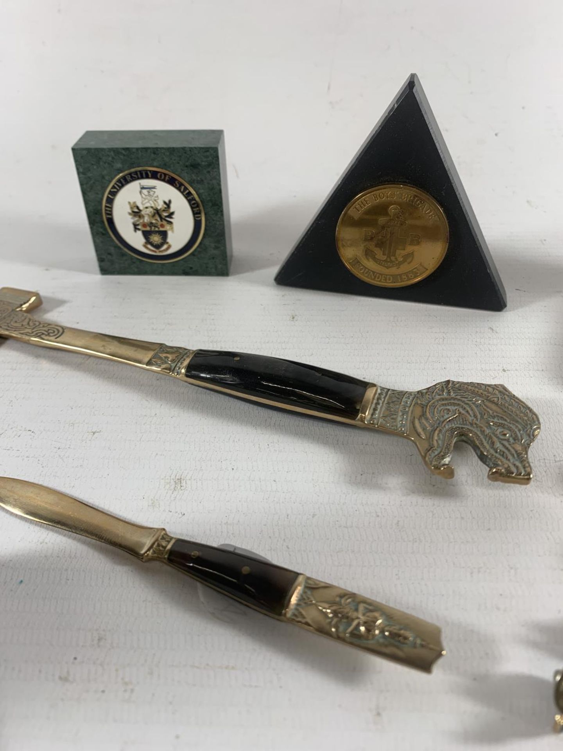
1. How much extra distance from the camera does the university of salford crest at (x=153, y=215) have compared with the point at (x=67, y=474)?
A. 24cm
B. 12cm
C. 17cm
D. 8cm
D
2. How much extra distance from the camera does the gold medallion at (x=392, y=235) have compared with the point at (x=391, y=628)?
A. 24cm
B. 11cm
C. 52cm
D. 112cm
B
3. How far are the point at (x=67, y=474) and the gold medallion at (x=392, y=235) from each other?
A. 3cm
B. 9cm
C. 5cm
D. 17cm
D
